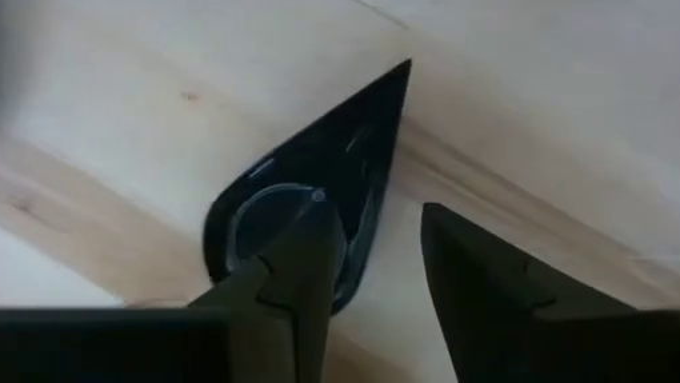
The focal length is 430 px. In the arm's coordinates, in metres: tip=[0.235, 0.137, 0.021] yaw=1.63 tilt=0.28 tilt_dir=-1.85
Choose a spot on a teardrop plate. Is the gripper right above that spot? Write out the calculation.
Teardrop plate: at (312, 188)
Where the gripper would land: (391, 190)
Error right in the picture ≈ -0.023 m
Error up in the picture ≈ 0.001 m
Picture right, in the arm's axes = (cos(yaw), sin(yaw)) = (cos(1.63), sin(1.63)) = (-0.059, 0.998)
Picture up, in the arm's axes = (-sin(yaw), cos(yaw)) = (-0.998, -0.059)
Move = error right · picture right + error up · picture up = -0.023 · (-0.059, 0.998) + 0.001 · (-0.998, -0.059) = (0.000, -0.023) m
Target = tip + move = (0.235, 0.137) + (0.000, -0.023) = (0.235, 0.114) m
Distance to move = √(0.000² + (-0.023)²) = 0.023 m
Lined up (within 0.02 m)? 0.023 ≥ 0.02, so no
